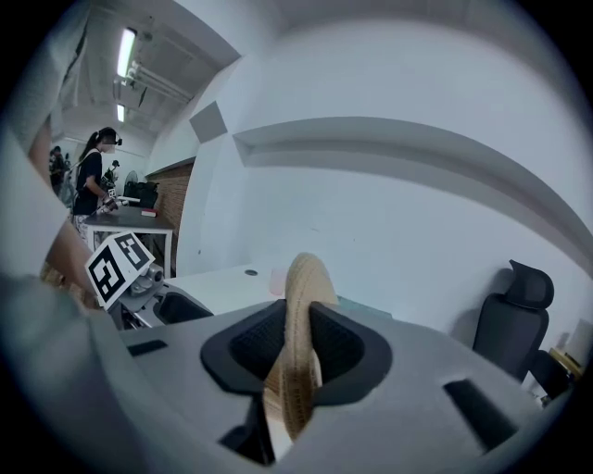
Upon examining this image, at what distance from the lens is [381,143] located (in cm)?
51.7

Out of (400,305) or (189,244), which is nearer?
(400,305)

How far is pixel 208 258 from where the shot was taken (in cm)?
81.4

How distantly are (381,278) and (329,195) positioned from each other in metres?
0.42

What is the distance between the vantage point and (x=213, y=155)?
29.21 inches

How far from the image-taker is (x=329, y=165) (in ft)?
2.04

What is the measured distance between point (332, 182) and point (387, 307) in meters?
0.60

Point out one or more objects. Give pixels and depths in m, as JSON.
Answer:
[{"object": "disc", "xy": [297, 343], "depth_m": 0.090}]

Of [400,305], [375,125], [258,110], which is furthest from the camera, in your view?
[258,110]

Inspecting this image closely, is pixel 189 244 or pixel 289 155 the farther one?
pixel 189 244

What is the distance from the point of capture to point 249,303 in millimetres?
445

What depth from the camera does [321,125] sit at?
0.52 meters

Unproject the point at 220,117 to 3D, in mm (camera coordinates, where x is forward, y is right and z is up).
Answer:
(628, -463, 691)

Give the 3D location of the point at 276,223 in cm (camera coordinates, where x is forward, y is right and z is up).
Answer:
(73.3, -11.6, 4.9)

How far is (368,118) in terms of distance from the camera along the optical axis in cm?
39.8

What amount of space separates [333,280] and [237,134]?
970mm

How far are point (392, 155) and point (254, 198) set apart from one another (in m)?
0.76

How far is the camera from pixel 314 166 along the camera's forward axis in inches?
25.69
